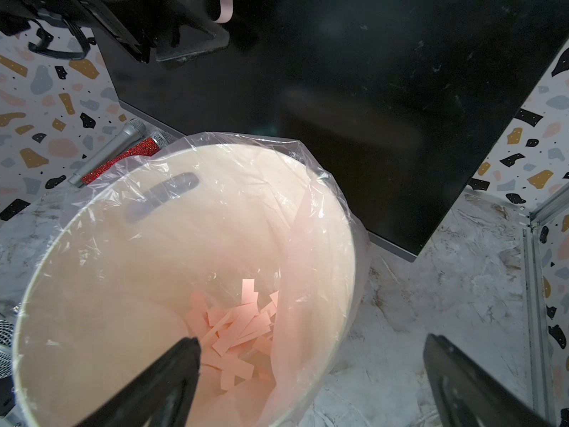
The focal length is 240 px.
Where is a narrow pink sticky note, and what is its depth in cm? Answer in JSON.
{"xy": [195, 319], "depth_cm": 33.2}
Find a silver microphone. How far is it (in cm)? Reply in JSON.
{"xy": [133, 131], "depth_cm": 67.8}
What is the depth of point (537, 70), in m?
0.167
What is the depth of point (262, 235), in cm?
36.6
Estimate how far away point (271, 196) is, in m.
0.324
